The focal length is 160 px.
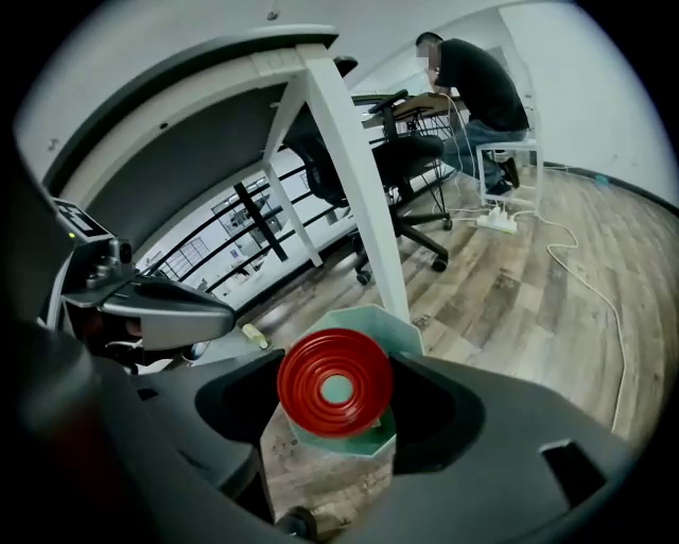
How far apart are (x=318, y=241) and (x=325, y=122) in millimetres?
936

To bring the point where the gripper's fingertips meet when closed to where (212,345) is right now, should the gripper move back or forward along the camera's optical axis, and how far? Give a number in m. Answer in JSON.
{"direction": "forward", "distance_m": 0.310}

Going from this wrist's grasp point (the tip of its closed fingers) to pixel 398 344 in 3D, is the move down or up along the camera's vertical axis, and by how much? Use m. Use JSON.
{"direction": "down", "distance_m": 0.080}

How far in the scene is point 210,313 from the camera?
0.099m

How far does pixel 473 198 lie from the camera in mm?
939

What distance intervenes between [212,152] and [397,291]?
659mm

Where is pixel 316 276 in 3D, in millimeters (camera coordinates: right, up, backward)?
(-131, -29, -951)

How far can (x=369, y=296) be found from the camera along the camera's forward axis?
670 millimetres

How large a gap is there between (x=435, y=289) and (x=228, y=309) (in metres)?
0.636

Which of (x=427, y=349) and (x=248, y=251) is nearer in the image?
(x=427, y=349)

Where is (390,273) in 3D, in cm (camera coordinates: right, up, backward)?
(11.5, -0.3, -34.2)

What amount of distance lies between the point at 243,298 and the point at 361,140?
3.511 feet

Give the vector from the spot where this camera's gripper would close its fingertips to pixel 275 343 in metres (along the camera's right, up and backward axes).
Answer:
(-0.278, -0.270, -0.553)

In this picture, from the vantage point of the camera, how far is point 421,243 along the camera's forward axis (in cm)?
64.9

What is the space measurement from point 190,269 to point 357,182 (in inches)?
43.62

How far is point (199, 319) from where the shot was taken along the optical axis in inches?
3.62

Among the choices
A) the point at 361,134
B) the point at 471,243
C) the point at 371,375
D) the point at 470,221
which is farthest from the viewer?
the point at 470,221

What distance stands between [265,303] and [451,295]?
38.45 inches

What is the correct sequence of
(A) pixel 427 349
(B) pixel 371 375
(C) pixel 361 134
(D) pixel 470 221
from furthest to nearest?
(D) pixel 470 221
(A) pixel 427 349
(C) pixel 361 134
(B) pixel 371 375

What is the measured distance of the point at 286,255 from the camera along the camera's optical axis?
109.5cm

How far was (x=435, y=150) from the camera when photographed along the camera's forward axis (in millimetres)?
388

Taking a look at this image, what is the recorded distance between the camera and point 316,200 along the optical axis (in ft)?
3.499

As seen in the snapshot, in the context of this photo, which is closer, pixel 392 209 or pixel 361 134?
pixel 361 134

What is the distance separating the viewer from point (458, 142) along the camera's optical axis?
0.660 m

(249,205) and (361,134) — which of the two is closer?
(361,134)

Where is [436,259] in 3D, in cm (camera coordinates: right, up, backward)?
(40.1, 5.0, -59.6)

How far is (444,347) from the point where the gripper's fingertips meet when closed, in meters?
0.451
